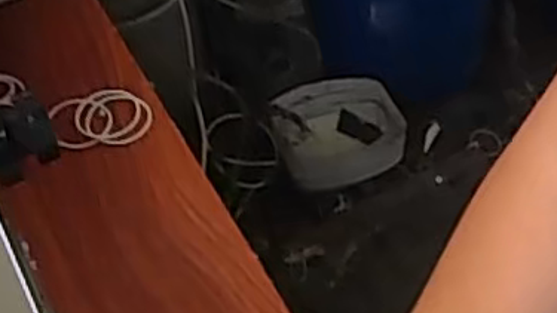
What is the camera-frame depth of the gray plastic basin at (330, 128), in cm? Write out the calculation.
Opposite edges: (271, 128), (407, 128)
Actual size parallel to the image plane ≈ 22.6 cm
Size in the image = 407 − 271 = 136 px
Focal length ≈ 920 px
Distance = focal length × actual size ÷ size in the image = 920 × 22.6 ÷ 136 = 152.9 cm
